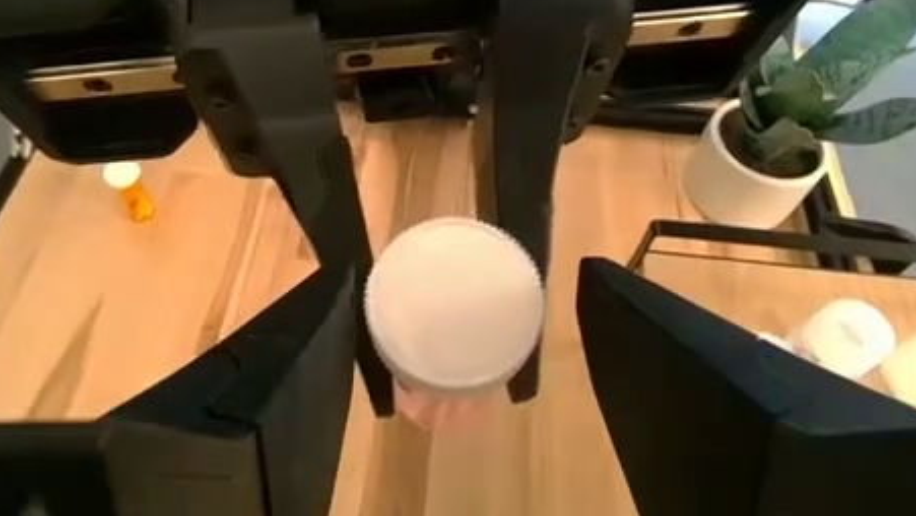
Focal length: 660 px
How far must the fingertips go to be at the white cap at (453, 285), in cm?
Roughly 0.6 cm

